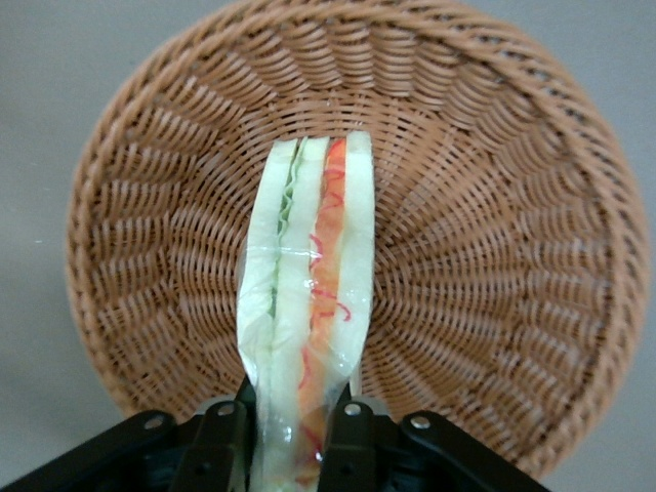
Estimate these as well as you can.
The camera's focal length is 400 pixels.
> How far off is the surface at column 92, row 121 from whoever took this picture? No need to be exact.
It's 0.25 meters away.
> does the camera sit more than 0.1 meters from the surface at column 510, row 436
Answer yes or no.
yes
> Compute the depth of the surface at column 507, row 205 in camera coordinates. No need to be exact.
The surface at column 507, row 205 sits about 0.22 meters away.
> what is distance between the surface at column 354, row 351 and the sandwich @ column 305, row 309
No need to be exact.
Somewhere around 0.02 meters.
> Can you measure the surface at column 606, row 386 to the surface at column 507, row 205? No need to be exact.
I get 0.10 meters.
> Depth to the surface at column 172, row 43, please. No need to be exact.
Its depth is about 0.18 meters.
> For this image, is the camera closer to the surface at column 606, row 386 or not, when compared with the surface at column 354, row 351? Answer yes or no.
no
> Looking at this photo, what's the depth of the sandwich @ column 305, row 309? No need to be exact.
It's roughly 0.14 meters from the lens.
